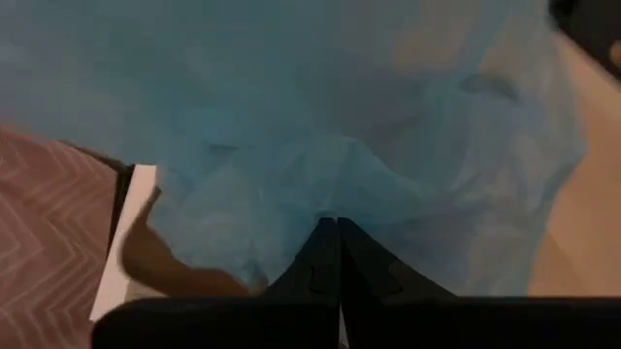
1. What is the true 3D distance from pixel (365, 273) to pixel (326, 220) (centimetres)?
3.5 centimetres
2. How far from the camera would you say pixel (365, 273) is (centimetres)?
7.0 centimetres
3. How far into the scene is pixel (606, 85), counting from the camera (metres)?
0.381 metres
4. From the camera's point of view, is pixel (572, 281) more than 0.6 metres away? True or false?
false
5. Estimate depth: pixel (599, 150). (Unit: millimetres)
350 millimetres
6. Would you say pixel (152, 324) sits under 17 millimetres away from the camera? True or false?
false
